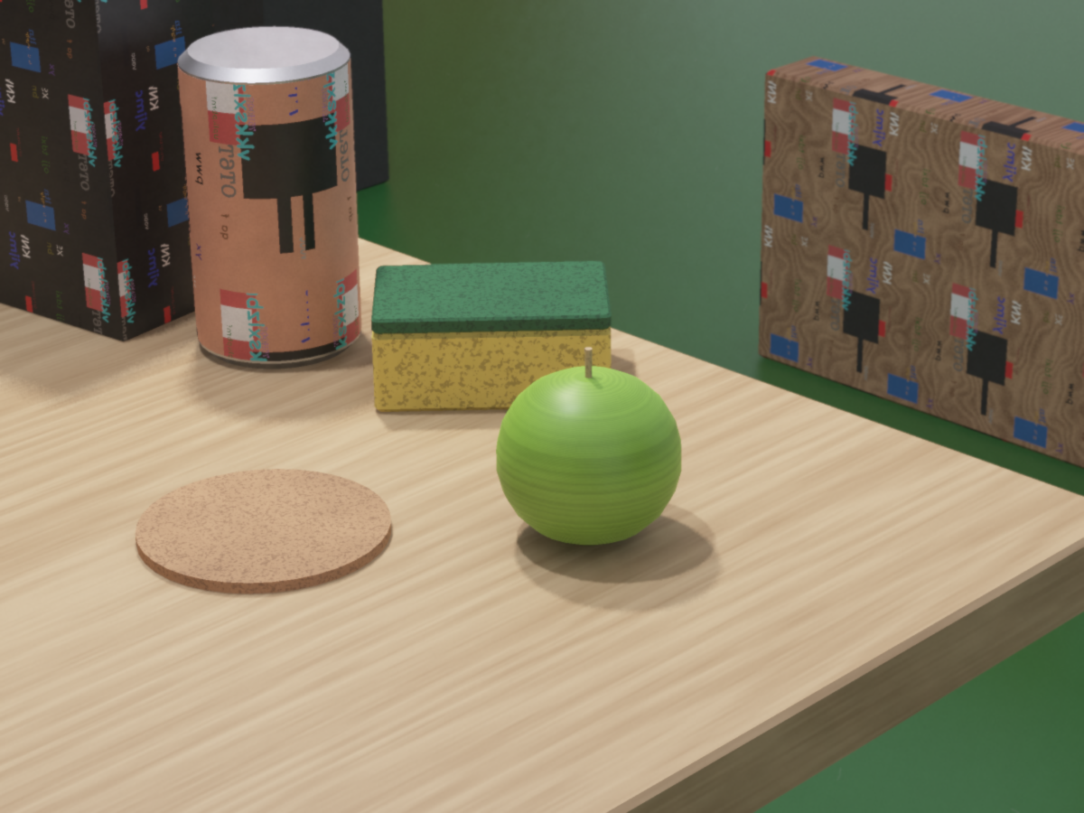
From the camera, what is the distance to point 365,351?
3.383ft

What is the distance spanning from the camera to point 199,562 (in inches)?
33.75

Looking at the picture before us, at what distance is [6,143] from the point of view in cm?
104.6

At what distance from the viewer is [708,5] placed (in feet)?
12.810

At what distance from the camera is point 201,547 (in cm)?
86.7

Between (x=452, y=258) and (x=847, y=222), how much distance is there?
576 mm

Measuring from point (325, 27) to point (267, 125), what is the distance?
82.31 inches

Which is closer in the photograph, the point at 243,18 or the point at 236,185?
the point at 236,185

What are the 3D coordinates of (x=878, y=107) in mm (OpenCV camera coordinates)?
(318, -283, 2446)

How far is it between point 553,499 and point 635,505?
27 mm

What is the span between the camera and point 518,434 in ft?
2.796

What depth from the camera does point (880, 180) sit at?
8.108 ft

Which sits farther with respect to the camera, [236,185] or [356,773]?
[236,185]

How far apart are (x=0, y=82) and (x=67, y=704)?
34.3 centimetres

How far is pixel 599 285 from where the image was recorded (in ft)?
3.247

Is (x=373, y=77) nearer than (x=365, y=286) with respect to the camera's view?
No

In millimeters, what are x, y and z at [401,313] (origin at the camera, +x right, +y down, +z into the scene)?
(-52, -35, 966)

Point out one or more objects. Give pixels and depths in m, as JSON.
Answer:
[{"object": "coaster", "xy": [263, 531], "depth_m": 0.877}, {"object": "sponge", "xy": [482, 331], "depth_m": 0.963}]
